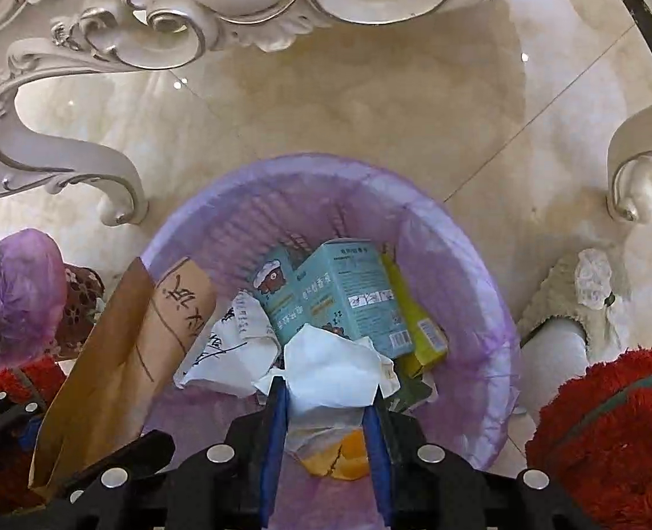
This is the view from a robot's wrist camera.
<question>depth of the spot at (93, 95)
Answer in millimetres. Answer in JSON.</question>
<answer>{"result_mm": 630}</answer>
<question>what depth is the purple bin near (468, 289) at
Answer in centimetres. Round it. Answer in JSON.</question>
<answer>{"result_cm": 17}</answer>
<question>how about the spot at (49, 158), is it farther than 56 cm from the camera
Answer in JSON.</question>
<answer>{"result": false}</answer>
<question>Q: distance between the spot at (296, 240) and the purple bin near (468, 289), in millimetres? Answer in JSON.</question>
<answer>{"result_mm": 127}</answer>
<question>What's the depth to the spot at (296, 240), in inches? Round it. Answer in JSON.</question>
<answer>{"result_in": 10}</answer>
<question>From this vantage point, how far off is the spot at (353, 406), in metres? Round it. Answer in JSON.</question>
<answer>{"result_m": 0.10}</answer>
